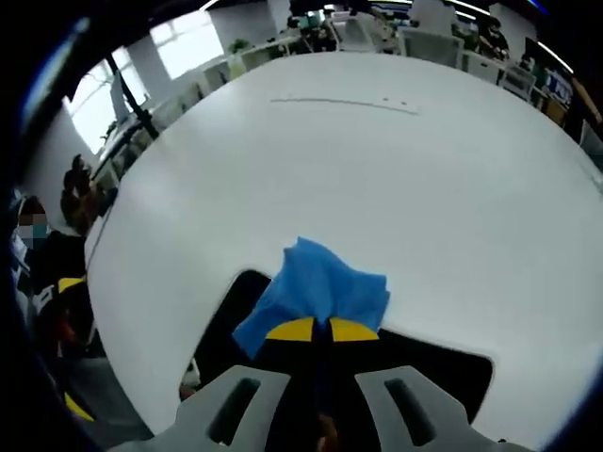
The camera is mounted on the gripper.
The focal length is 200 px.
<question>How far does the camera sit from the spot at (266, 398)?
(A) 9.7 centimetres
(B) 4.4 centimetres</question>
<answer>B</answer>
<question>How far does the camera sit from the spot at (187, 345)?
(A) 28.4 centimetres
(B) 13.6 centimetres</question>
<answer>B</answer>
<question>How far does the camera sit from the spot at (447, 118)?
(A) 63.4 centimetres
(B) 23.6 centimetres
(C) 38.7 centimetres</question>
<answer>B</answer>
